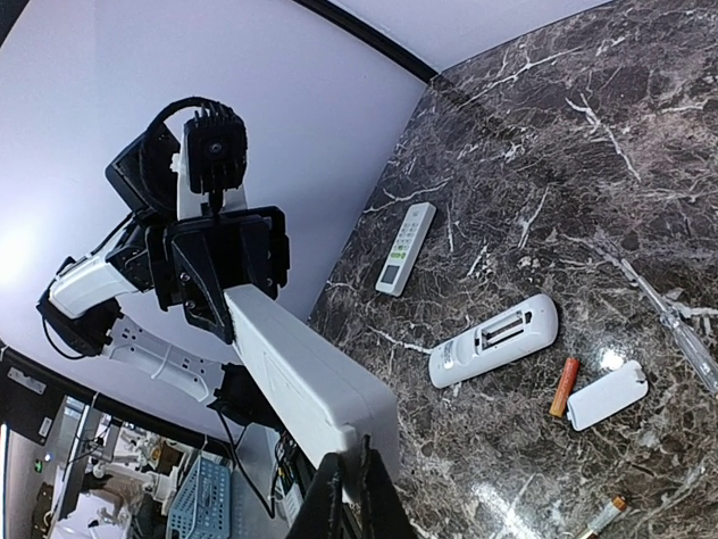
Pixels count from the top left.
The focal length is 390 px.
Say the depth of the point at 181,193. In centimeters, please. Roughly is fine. 25 cm
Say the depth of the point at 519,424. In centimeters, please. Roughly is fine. 27 cm
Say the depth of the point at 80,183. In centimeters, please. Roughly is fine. 64 cm
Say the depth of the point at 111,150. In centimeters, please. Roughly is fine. 65 cm
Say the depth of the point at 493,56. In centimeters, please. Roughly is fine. 57 cm
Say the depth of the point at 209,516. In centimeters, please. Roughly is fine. 64 cm
